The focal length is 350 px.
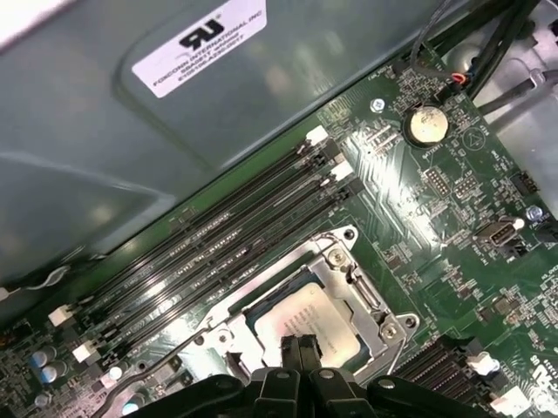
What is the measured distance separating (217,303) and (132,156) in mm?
102

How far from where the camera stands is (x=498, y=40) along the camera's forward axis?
192mm

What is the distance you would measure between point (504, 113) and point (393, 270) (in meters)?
0.115

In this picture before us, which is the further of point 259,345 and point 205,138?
point 259,345

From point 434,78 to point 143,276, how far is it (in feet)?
0.605

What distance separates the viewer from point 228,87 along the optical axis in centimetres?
9.6

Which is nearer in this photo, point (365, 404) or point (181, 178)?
point (365, 404)

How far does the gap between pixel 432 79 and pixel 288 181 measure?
0.312 feet

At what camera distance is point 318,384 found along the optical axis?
105 mm

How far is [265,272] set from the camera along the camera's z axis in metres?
0.177

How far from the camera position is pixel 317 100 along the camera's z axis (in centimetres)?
17.4

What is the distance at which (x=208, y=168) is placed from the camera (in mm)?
158

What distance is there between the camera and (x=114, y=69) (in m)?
0.061

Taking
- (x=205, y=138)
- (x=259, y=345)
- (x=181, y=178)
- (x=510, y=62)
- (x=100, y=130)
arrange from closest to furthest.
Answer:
(x=100, y=130) → (x=205, y=138) → (x=181, y=178) → (x=259, y=345) → (x=510, y=62)

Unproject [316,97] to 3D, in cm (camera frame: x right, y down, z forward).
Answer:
(1.9, -5.6, 16.8)

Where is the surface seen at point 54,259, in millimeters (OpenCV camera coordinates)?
(-94, 20, 145)

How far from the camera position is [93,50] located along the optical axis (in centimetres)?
5.4

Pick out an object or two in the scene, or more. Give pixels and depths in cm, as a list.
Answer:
- motherboard [437,192]: 18.2 cm
